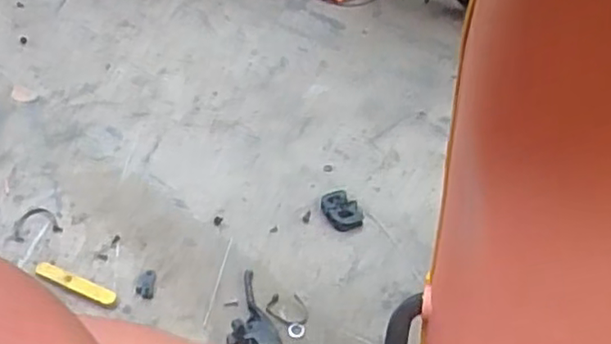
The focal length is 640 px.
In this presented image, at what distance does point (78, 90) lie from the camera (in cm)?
144.7

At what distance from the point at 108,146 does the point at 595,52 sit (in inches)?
40.42

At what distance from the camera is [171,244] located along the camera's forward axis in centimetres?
109.5

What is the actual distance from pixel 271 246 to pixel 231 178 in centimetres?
18.9

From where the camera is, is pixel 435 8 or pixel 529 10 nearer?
pixel 529 10

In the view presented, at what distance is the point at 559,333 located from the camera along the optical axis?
1.601 ft

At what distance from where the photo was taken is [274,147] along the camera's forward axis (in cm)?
134.1

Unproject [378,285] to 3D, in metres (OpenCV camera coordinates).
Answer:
(0.121, 0.188, 1.066)

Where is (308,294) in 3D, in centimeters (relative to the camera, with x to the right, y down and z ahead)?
(0.5, 20.0, 105.0)

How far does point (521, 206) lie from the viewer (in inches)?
18.76

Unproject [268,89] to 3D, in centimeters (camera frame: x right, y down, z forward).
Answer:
(-8.5, -18.9, 147.6)

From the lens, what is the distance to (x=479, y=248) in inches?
19.57

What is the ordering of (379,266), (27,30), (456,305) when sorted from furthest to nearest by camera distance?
(27,30), (379,266), (456,305)

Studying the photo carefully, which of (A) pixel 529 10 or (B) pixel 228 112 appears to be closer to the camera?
(A) pixel 529 10

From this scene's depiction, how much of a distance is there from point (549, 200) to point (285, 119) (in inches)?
38.14

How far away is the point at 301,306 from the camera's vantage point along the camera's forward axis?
3.358 feet

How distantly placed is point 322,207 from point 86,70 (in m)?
0.660

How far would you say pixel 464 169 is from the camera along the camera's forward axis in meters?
0.472

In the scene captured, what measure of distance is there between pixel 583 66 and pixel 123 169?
97.9cm

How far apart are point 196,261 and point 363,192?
350 mm

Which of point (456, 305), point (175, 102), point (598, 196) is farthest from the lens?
point (175, 102)

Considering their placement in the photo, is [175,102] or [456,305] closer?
[456,305]

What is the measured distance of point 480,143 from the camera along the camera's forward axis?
458 millimetres
